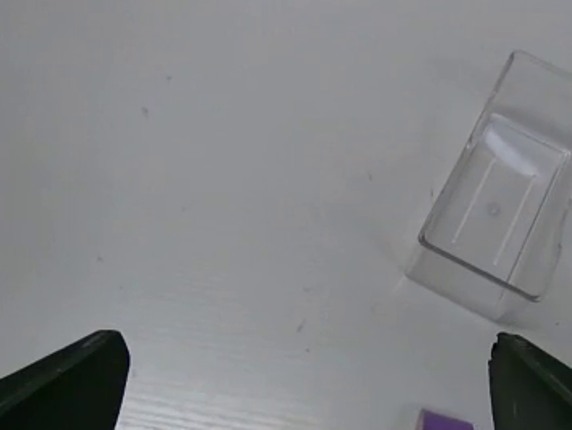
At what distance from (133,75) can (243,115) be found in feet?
0.289

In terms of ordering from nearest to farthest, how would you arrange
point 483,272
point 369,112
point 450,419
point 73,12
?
1. point 450,419
2. point 483,272
3. point 369,112
4. point 73,12

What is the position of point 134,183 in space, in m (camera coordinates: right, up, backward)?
(-0.105, 0.021, -0.452)

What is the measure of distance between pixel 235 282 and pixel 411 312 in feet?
0.390

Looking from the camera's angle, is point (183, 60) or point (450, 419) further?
point (183, 60)

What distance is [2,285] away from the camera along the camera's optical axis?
1.378 ft

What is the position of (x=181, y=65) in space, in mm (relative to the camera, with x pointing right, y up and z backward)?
(-77, 111, -492)

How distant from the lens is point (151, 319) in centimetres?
41.2

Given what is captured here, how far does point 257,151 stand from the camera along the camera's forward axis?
18.24 inches

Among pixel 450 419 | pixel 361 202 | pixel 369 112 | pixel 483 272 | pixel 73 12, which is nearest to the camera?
pixel 450 419

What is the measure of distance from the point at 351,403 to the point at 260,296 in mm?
91

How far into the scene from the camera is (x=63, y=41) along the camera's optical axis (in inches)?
19.64

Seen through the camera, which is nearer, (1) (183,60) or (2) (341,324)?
(2) (341,324)

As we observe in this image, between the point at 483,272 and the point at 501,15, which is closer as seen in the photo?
the point at 483,272

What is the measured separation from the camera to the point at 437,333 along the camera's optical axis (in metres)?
0.410

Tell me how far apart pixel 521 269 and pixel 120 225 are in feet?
0.907

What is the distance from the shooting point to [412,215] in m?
0.445

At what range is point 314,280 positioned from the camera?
0.424 metres

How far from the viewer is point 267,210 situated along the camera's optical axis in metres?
0.444

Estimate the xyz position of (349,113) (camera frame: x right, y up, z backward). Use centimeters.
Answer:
(4.8, 7.4, -47.7)

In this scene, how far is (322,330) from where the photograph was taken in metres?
0.410

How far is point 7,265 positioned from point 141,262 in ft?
0.287

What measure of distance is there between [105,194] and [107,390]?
0.325 m
